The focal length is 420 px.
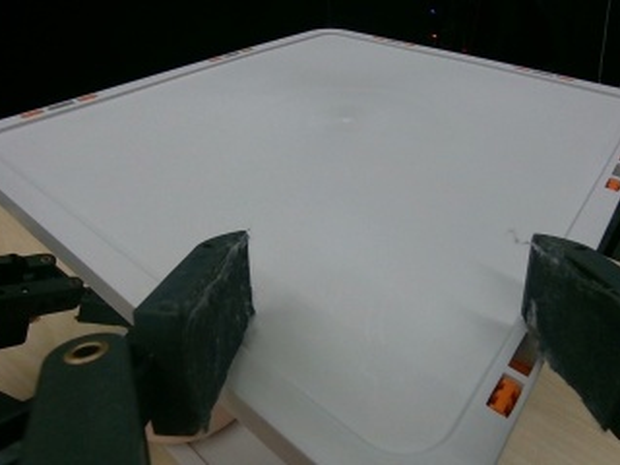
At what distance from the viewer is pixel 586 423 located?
247mm

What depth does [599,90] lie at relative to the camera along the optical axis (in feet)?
0.742

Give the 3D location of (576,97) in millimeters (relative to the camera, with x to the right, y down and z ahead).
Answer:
(149, -75, 221)

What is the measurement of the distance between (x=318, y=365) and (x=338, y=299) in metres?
0.023

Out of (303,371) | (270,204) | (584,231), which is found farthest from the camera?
(270,204)

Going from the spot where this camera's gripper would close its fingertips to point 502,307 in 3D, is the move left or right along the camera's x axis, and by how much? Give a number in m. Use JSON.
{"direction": "right", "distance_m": 0.030}

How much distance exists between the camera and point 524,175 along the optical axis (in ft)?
0.542

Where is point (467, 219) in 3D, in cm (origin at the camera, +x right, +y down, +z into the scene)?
(5.7, -0.4, 14.6)

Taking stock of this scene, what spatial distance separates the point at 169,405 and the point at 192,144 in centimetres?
14.6

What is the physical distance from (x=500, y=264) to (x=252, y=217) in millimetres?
85

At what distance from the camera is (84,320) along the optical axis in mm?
262

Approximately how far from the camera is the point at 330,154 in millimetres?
185

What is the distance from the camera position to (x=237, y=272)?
0.292 ft

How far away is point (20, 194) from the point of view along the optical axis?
161 mm

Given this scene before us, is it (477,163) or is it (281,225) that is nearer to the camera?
(281,225)

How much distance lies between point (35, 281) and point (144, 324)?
0.223 metres

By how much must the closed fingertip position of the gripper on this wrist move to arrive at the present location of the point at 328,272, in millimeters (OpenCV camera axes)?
(-14, 6, 20)

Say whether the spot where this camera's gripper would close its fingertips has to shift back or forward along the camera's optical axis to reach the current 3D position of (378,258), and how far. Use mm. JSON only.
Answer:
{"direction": "forward", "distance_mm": 23}

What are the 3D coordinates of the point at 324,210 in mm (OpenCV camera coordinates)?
(6, -8, 155)

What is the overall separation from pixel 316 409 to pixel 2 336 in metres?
0.223

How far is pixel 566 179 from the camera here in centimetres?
16.2

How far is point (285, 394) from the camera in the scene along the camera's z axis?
84 millimetres

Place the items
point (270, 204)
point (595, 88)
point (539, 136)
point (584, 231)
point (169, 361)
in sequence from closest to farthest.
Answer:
point (169, 361)
point (584, 231)
point (270, 204)
point (539, 136)
point (595, 88)

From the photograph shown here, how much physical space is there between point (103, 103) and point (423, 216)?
0.178 meters

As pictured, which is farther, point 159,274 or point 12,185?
point 12,185

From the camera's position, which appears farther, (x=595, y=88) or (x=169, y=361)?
(x=595, y=88)

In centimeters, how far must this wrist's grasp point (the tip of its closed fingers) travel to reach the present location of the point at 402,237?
3.3
